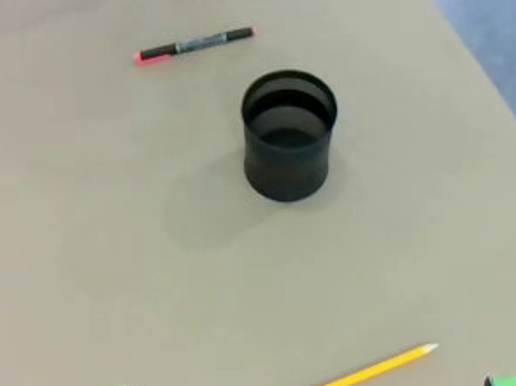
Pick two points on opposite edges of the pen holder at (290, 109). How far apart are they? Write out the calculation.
Real size: about 12.0 cm
Opposite edges: (288, 71), (288, 200)
Apparent size = 200 - 71 = 129 px
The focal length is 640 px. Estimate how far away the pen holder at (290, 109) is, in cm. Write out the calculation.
Depth = focal length * real size / apparent size = 640 * 12.0 / 129 = 59.5 cm
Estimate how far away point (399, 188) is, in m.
0.62
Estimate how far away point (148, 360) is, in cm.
53.7
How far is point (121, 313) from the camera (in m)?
0.56
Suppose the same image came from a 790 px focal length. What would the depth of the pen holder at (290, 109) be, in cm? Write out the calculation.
Depth = focal length * real size / apparent size = 790 * 12.0 / 129 = 73.5 cm
